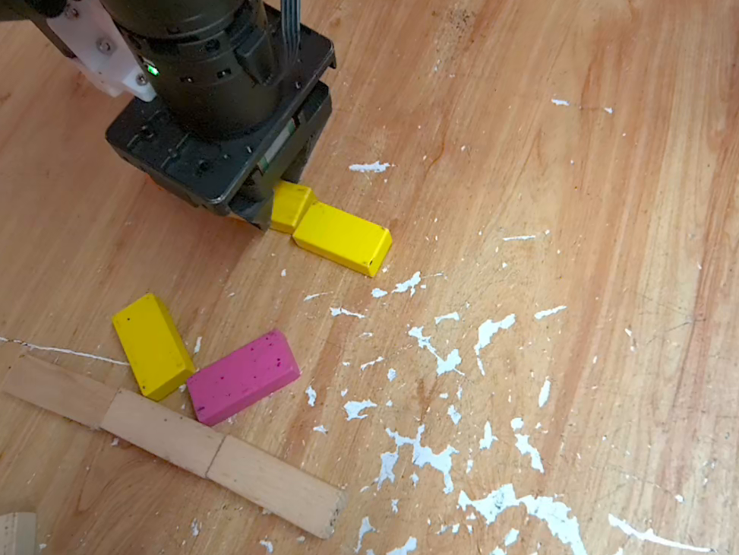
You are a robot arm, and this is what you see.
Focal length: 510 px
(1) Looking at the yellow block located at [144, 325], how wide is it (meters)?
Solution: 0.035 meters
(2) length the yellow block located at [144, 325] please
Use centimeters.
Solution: 6.3 centimeters
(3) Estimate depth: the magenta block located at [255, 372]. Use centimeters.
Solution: 30.0 centimeters
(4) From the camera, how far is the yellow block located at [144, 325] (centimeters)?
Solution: 32.0 centimeters
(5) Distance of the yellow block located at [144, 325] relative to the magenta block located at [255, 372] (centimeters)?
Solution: 8.3 centimeters
